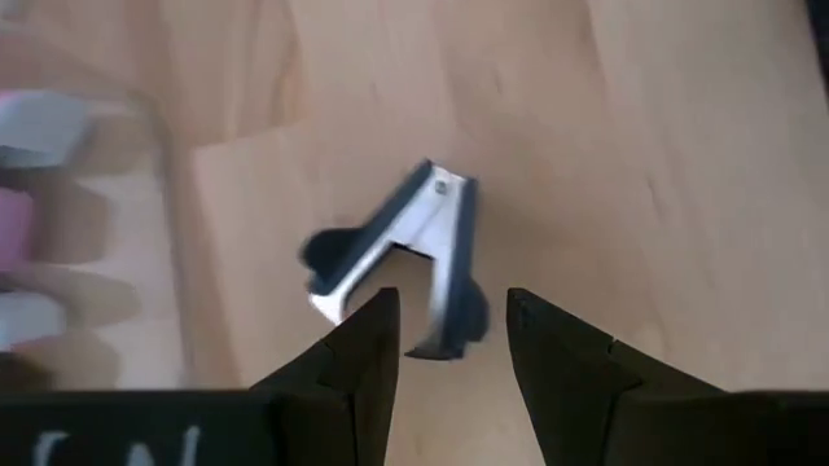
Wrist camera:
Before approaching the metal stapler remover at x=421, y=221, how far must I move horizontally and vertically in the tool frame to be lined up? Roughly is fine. Go 1 cm to the left and 2 cm up.
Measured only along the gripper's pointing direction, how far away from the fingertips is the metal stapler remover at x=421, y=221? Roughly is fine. Looks like 1 cm.
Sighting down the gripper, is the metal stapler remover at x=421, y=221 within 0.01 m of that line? no
